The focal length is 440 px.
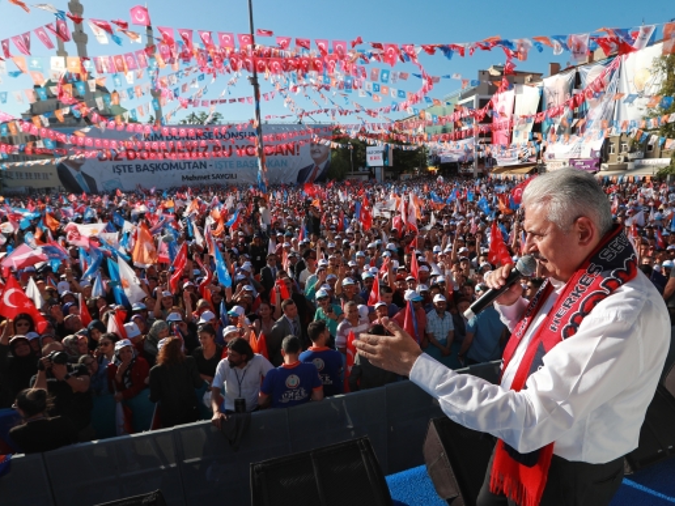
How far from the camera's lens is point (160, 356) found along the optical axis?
441 centimetres

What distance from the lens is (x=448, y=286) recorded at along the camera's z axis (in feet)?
23.1

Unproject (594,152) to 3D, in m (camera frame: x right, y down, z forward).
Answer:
(16.80, -6.57, 28.48)

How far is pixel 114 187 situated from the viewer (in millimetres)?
43032

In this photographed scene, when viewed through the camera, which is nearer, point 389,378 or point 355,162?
point 389,378

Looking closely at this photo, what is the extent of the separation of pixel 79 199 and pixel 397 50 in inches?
1074

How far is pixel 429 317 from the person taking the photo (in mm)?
5767

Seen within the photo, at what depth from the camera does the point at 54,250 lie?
10192mm

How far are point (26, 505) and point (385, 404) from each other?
9.81 feet

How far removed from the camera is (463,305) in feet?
19.7

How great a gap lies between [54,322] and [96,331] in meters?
1.21

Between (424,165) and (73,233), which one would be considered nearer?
(73,233)

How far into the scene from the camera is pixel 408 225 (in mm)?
13298

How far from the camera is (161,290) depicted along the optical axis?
741cm

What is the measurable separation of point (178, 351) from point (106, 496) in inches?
52.6

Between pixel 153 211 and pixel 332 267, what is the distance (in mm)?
14169

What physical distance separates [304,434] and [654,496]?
8.68 ft

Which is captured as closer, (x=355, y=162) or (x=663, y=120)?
(x=663, y=120)

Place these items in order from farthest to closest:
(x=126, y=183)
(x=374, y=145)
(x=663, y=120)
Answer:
(x=374, y=145)
(x=126, y=183)
(x=663, y=120)

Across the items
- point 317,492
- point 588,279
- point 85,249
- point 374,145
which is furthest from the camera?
point 374,145

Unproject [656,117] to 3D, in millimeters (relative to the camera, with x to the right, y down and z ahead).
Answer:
(16897, -7208, 23051)

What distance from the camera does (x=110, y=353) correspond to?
17.3 ft

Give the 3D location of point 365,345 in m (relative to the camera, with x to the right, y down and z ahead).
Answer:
(0.10, 0.32, 1.54)
